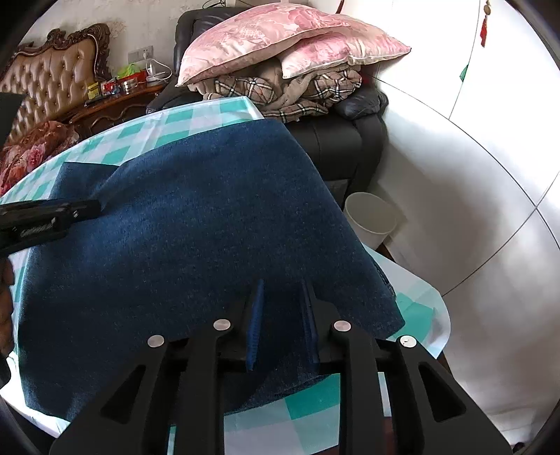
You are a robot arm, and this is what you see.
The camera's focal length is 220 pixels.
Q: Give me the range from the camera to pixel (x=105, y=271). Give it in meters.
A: 0.121 m.
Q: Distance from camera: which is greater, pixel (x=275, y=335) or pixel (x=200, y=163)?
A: Pixel (x=200, y=163).
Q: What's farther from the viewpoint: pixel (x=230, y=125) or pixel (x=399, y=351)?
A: Pixel (x=230, y=125).
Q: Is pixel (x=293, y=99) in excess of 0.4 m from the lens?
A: Yes.
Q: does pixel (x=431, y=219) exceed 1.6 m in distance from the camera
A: No.
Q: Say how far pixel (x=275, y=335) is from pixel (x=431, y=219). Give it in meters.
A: 0.790 m.
